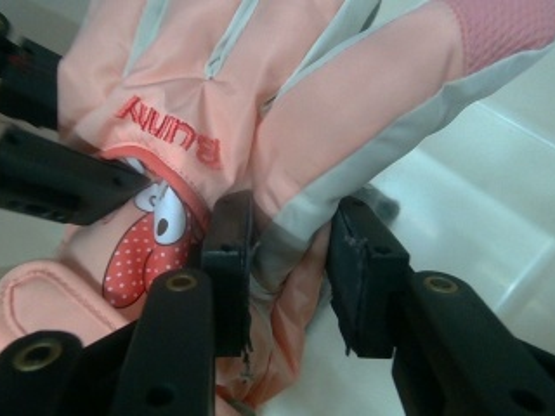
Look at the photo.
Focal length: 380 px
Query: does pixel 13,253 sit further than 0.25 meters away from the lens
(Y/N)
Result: N.
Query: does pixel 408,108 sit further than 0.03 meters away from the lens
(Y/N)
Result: Y.
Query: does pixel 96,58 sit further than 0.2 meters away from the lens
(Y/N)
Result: N.
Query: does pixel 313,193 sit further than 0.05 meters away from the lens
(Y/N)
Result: Y.
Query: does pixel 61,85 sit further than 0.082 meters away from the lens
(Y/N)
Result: Y.
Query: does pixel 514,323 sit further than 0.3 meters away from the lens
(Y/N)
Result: N.
